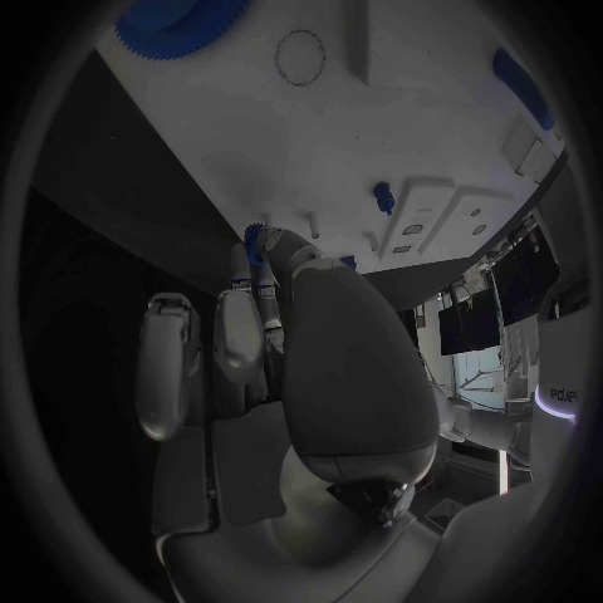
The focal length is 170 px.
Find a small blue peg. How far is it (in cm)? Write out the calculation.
Pixel: (382, 196)
Endpoints: (378, 182), (391, 215)
Span in pixels = √((391 − 378)² + (215 − 182)²) = 35 px
Real span ≈ 2.4 cm
Distance from the camera = focal length × real span / span in pixels = 170 × 2.4 / 35 = 11.7 cm
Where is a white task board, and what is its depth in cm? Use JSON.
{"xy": [327, 140], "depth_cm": 8.5}
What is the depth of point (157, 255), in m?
0.162
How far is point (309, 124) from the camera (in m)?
0.077
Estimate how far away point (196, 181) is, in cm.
9.6
